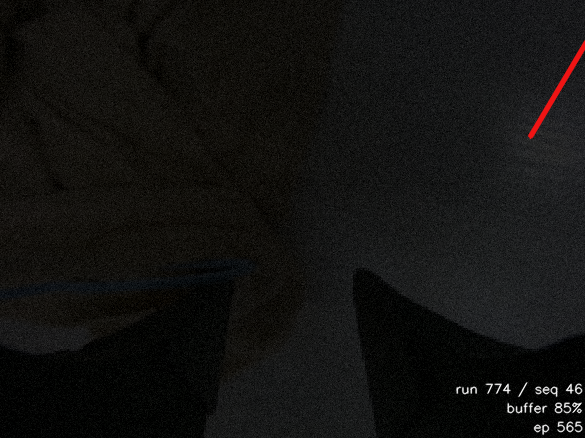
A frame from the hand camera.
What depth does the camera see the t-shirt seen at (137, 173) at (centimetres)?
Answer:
20.2
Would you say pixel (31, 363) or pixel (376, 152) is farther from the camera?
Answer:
pixel (376, 152)
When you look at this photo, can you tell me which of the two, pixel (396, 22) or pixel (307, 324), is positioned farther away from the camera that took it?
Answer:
pixel (307, 324)
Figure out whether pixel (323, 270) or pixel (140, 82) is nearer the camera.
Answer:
pixel (140, 82)
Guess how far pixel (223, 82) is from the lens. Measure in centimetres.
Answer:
19.7
